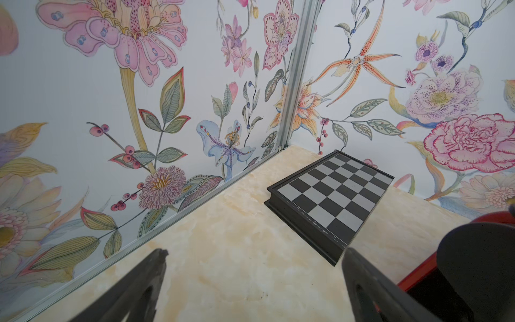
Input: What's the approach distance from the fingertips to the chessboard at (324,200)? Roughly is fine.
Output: About 21 cm
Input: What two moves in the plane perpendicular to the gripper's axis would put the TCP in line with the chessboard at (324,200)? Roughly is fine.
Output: Right by 13 cm / down by 14 cm
